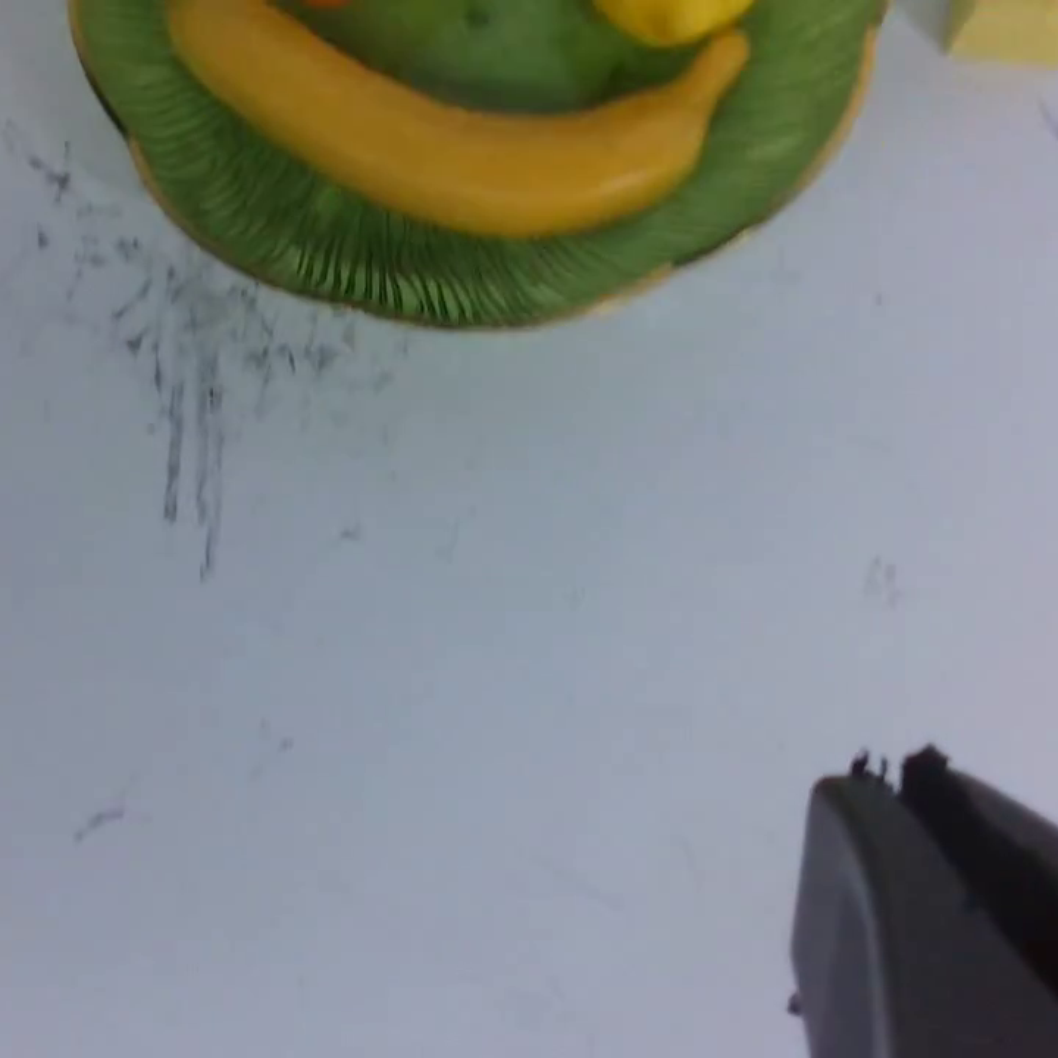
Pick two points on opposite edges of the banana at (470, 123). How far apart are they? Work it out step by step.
True size ≈ 13.9 cm
Edges: (233, 109), (704, 138)
Size in the image = √((704 − 233)² + (138 − 109)²) = 472 px
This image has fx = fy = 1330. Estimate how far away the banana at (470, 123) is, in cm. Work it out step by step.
Distance from the camera = focal length × true size / size in the image = 1330 × 13.9 / 472 = 39.2 cm
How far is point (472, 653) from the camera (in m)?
0.41
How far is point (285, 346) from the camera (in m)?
0.43
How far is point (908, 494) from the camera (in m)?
0.40
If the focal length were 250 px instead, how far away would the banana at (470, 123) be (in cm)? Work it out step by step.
Distance from the camera = focal length × true size / size in the image = 250 × 13.9 / 472 = 7.4 cm
